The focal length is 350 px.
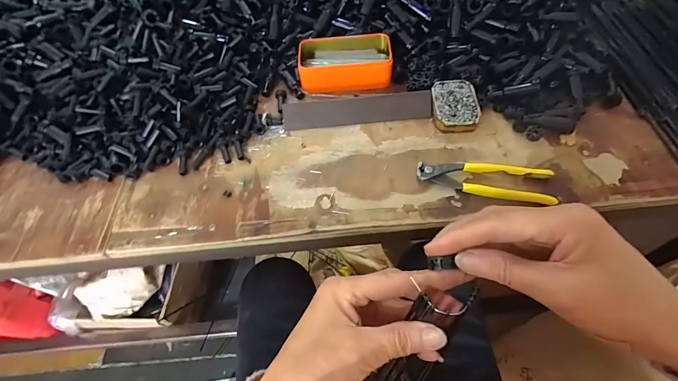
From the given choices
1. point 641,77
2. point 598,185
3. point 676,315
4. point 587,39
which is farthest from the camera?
point 587,39

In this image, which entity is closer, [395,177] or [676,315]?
[676,315]

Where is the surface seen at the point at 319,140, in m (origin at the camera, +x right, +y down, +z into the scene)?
(-0.028, -0.072, 0.501)

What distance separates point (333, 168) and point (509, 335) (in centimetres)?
63.8

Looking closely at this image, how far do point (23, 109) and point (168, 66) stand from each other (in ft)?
0.787

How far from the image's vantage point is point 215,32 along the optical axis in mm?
574

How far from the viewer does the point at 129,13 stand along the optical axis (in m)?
0.542

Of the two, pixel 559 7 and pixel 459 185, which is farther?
pixel 559 7

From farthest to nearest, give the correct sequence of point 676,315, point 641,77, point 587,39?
point 587,39, point 641,77, point 676,315

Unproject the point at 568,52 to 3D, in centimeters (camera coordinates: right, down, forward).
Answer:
(34.6, -20.8, 52.1)

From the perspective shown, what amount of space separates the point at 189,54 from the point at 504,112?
477 mm

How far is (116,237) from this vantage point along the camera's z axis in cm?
43.5

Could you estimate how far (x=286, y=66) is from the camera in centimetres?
56.7

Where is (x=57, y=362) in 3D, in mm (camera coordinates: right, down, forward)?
(-844, 515, 1038)

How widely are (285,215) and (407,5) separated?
1.309 feet

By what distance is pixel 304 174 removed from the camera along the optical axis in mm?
474

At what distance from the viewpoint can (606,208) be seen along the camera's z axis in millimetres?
413

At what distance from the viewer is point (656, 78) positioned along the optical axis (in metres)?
0.484

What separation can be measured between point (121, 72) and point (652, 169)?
72.1 centimetres

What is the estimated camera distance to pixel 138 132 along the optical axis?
0.491 m

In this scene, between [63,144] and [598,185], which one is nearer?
[598,185]

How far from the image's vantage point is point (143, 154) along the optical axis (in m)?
0.486

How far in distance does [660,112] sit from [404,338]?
49.8cm
